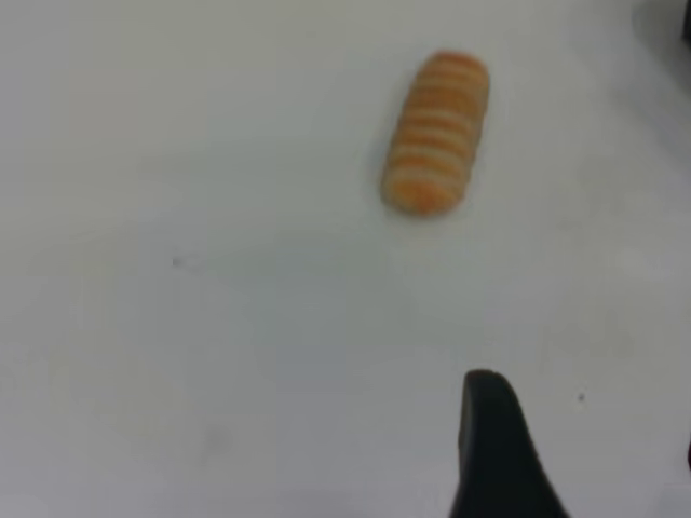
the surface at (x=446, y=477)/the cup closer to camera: No cup visible.
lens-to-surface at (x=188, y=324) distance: 46 centimeters.
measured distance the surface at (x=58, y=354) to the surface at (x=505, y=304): 31 centimeters.
